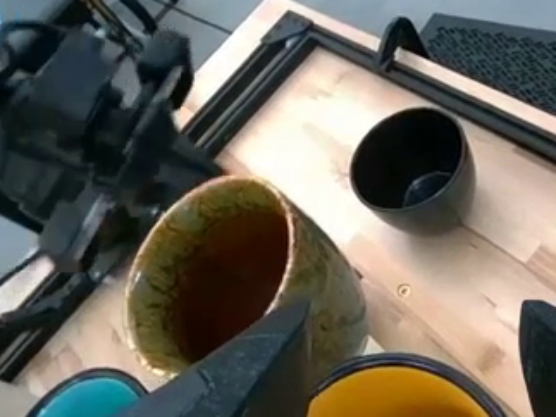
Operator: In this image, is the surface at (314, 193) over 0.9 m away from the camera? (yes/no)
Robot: No.
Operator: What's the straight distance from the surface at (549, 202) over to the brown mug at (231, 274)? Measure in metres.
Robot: 0.324 m.
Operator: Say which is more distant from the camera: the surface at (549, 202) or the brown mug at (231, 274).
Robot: The surface at (549, 202).
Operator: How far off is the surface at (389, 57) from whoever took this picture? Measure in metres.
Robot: 0.639 m.
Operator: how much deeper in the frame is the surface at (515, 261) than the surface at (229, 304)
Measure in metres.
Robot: 0.158 m.
